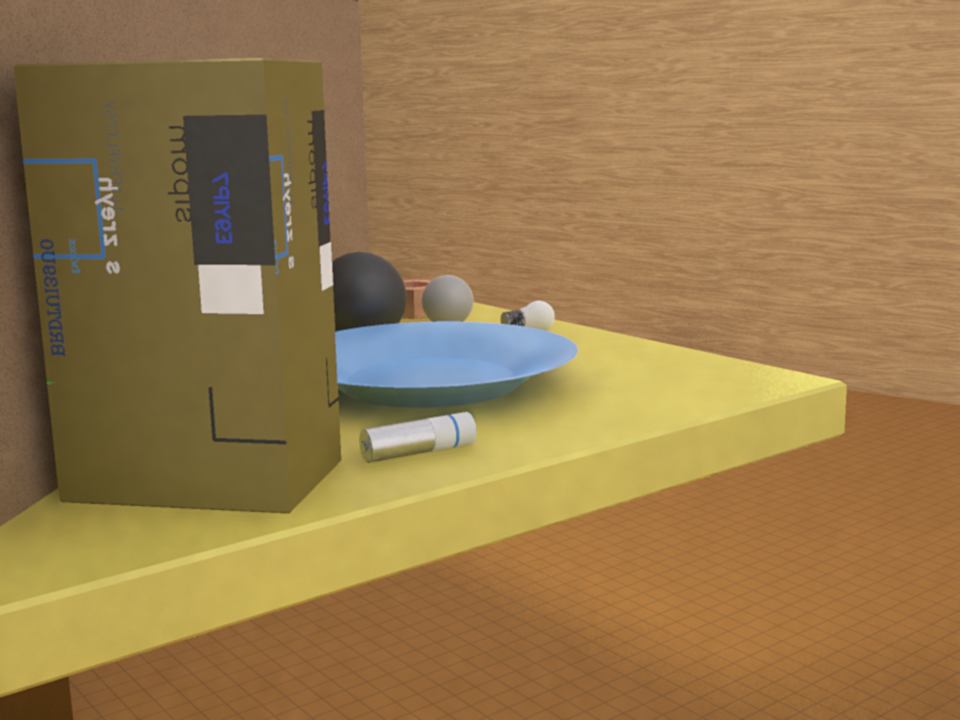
Given the plate at (x=443, y=361) and the battery at (x=417, y=437), return the one farther from the camera.
the plate
Taking depth into account, what's the distance between the box at (x=183, y=279) and the point at (x=480, y=697), in metres?
1.750 meters
Which sits in front relative to the camera, the bulb at (x=530, y=316) or the point at (x=127, y=94)?
the point at (x=127, y=94)
